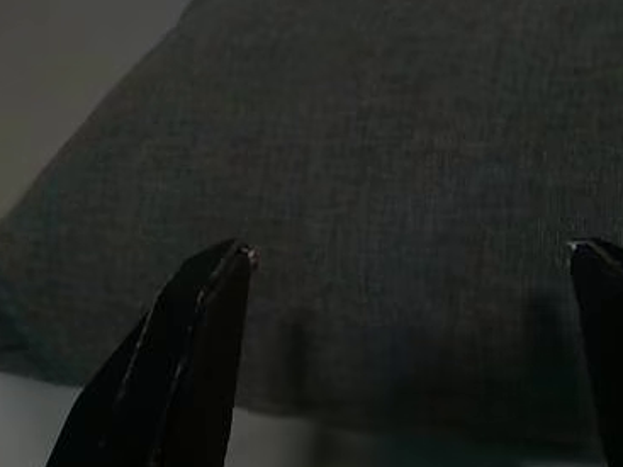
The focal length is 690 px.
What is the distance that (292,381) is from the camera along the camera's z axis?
0.18m

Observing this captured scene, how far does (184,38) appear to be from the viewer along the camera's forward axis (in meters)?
0.21

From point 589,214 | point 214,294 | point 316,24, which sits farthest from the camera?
point 316,24

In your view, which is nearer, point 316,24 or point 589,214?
point 589,214

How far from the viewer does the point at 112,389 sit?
81mm

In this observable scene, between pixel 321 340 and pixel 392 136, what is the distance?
0.170 feet

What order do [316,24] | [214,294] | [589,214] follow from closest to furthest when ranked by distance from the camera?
1. [214,294]
2. [589,214]
3. [316,24]

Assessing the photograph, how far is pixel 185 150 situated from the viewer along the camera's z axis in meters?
0.18

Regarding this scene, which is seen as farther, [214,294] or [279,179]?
[279,179]

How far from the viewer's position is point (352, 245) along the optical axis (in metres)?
0.16

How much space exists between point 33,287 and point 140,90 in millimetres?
63

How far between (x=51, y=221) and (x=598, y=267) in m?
0.15

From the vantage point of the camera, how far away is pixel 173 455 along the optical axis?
3.07 inches

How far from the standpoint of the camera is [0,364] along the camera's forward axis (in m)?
0.21

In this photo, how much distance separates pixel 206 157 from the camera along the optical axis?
182 millimetres

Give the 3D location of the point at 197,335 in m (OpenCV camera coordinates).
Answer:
(-0.014, 0.012, 0.088)

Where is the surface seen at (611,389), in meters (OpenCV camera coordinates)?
(0.042, 0.022, 0.095)

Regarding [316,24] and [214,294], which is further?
[316,24]

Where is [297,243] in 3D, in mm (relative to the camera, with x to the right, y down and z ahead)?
(-3, 2, 167)

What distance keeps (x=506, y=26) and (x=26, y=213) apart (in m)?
0.14

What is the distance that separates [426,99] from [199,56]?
0.243 feet

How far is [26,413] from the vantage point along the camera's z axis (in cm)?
21.1

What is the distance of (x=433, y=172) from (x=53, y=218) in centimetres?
10.9
